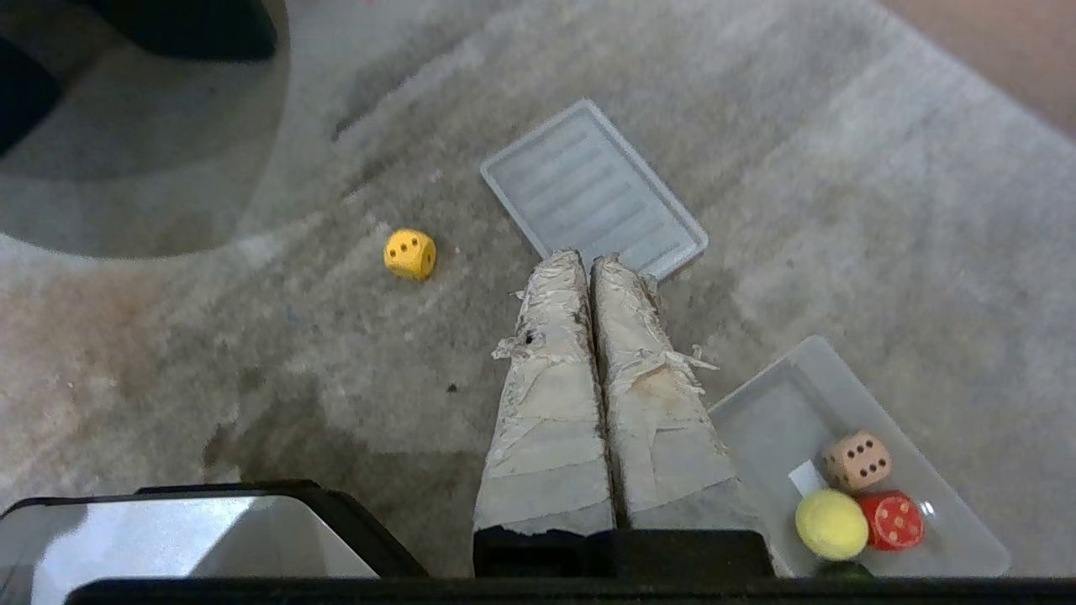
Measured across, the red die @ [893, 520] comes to 2 inches.
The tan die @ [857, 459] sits 21 inches from the camera.
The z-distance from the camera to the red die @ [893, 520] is 20 inches.
